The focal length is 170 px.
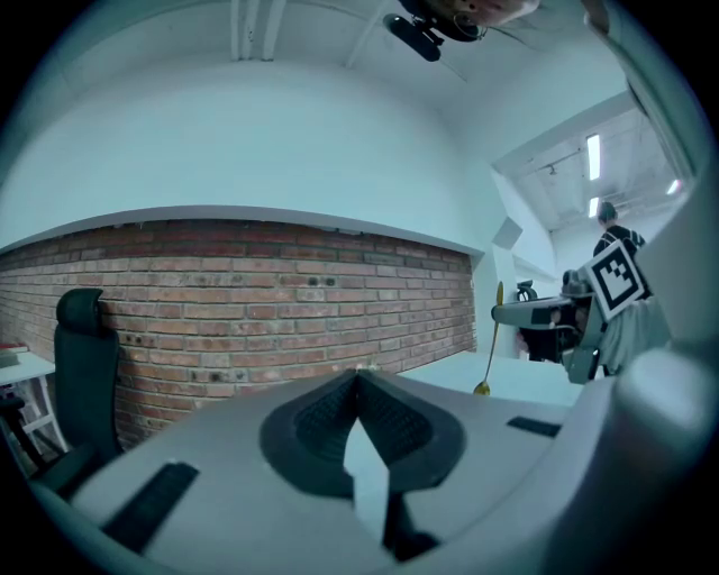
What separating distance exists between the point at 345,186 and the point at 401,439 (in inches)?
28.83

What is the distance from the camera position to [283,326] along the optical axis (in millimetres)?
594

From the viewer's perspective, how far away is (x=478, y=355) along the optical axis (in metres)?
0.85

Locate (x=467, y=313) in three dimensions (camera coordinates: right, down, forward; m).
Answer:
(0.761, 0.190, 1.047)

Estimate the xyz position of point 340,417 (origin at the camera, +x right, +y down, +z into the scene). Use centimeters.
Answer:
(-1.0, 7.6, 8.4)

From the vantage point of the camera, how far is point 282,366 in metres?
0.57

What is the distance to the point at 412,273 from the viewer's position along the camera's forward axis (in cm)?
88.0

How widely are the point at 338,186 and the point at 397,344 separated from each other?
2.435 ft

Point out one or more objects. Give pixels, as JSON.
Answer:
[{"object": "spoon", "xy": [492, 348]}]

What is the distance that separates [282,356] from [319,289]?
0.973 ft

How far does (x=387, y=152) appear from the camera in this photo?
74.5cm

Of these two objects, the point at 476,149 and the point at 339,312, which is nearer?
the point at 339,312

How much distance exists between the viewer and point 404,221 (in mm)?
720

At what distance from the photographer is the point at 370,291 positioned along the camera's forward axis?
761mm

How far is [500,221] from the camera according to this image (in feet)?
2.95

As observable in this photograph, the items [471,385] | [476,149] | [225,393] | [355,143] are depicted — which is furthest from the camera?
[476,149]

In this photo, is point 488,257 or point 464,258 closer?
point 488,257

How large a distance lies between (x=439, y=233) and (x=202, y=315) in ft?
3.64
